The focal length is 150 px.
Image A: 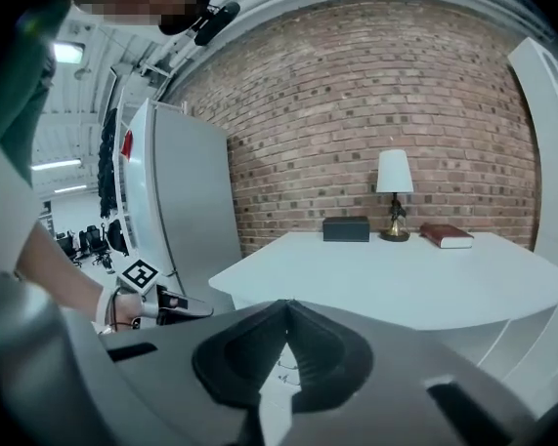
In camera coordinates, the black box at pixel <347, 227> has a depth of 0.577 m.
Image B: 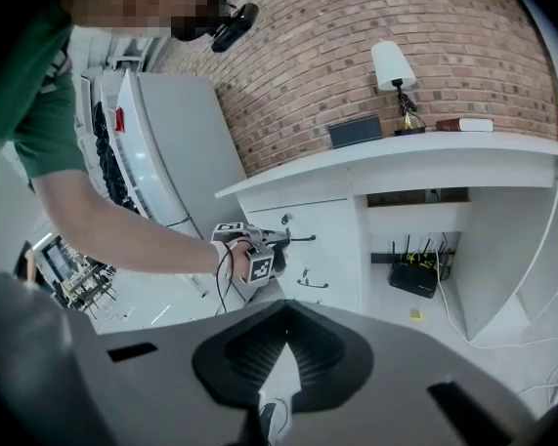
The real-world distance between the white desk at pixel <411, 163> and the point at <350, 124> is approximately 0.397 m.
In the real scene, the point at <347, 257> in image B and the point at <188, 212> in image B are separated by 0.689 m, point to point.
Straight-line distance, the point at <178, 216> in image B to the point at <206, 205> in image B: 0.155 m.
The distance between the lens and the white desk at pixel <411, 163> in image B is 0.180 m.
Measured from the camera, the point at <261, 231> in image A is 1.008 m away.
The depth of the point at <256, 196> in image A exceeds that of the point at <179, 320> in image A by 0.752 m.
